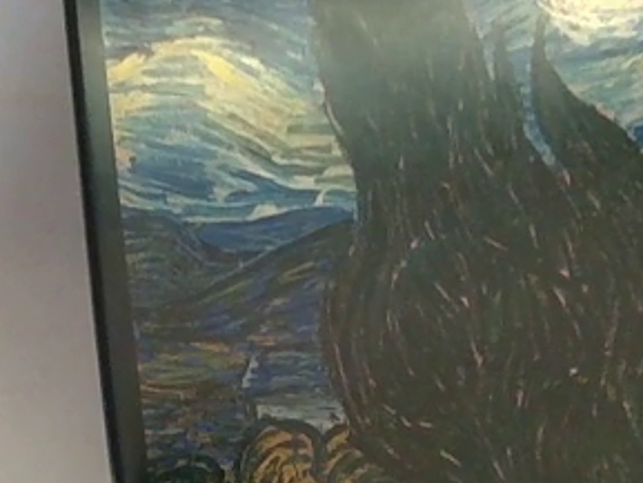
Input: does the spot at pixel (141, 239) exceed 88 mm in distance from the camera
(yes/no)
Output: Yes
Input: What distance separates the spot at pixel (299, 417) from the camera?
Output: 147 mm
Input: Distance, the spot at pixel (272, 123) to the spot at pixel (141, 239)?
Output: 31 mm
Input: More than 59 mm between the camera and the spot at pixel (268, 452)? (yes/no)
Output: Yes
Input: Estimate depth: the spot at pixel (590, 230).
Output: 158 mm
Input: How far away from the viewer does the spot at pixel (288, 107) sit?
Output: 155 mm
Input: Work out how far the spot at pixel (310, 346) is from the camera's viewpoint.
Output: 149 mm
